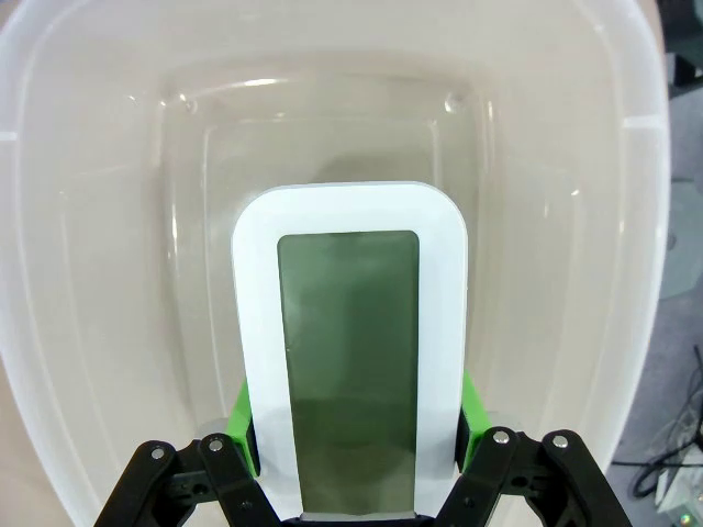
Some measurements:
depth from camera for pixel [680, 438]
Somewhere near 126.4 cm.
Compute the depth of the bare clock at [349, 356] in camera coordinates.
The depth is 10.7 cm.
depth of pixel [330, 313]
The camera is 10.5 cm from pixel [330, 313].
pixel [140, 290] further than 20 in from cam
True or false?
False.
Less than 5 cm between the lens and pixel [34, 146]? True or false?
False.
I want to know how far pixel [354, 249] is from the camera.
I'd estimate 10.3 cm.
